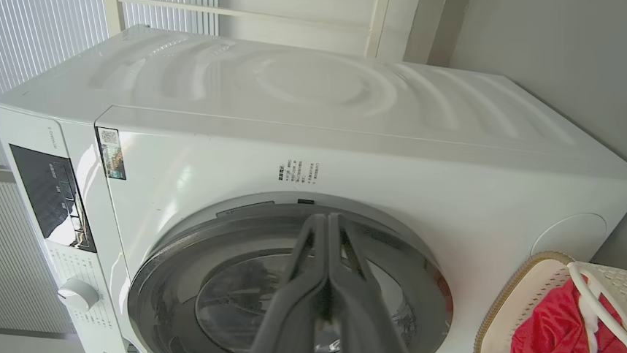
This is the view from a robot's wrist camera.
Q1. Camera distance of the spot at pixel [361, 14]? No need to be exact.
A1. 130 centimeters

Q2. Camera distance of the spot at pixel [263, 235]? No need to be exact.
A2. 45 centimeters

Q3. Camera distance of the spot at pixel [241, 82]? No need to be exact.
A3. 56 centimeters

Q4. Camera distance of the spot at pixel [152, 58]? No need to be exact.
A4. 61 centimeters

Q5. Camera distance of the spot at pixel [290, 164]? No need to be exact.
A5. 43 centimeters

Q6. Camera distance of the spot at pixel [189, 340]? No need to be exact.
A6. 57 centimeters

